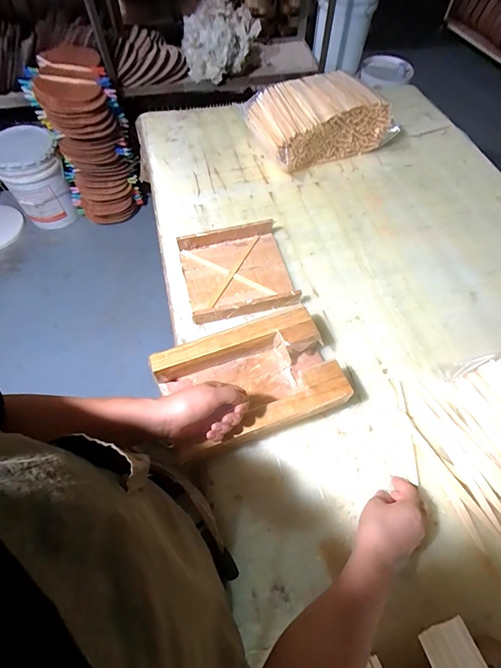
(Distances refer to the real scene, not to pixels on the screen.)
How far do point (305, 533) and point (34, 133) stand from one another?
1.834 metres

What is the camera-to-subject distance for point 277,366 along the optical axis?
1.893ft

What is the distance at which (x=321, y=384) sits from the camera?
0.513m

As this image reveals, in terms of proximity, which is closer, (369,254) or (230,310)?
(230,310)

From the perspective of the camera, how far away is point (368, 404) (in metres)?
0.562

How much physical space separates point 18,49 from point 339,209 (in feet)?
4.746

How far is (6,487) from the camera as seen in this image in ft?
0.628

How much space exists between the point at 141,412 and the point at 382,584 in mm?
319

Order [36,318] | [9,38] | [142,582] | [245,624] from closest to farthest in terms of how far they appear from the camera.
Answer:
[142,582] → [245,624] → [9,38] → [36,318]

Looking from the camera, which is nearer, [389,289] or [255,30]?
[389,289]

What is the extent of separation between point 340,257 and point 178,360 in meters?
0.405

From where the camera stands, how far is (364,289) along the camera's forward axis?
0.670 m

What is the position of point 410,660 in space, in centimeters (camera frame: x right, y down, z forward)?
(19.1, 38.8, 40.6)

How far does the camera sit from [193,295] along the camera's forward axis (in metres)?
0.662

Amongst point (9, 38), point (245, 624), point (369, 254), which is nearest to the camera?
point (245, 624)

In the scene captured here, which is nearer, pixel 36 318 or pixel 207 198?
pixel 207 198

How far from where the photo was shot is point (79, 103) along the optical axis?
129.4 centimetres

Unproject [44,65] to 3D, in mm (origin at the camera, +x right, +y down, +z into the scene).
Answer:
(-772, -1006, 1277)

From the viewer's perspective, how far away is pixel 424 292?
672 millimetres

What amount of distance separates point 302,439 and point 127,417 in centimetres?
27.2

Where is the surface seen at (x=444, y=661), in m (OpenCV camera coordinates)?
(0.204, 0.343, 0.357)

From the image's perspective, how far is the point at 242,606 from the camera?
429mm

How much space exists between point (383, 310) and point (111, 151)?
1459 millimetres
